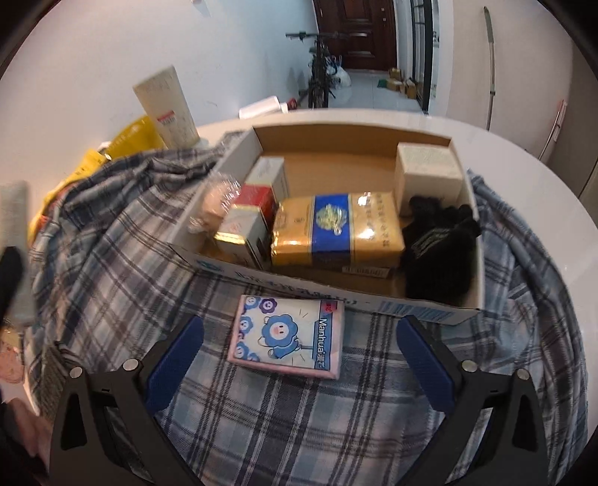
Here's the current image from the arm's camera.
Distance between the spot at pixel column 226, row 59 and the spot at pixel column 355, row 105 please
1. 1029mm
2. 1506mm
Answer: 2
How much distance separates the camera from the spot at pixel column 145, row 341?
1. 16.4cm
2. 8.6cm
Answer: 1
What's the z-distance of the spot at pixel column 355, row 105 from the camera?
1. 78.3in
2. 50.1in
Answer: 1
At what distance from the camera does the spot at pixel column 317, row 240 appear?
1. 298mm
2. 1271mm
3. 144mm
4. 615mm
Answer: 3
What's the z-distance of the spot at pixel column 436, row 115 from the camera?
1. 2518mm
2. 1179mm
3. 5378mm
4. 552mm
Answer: 2
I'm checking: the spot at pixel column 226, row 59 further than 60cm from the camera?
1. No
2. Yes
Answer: 2
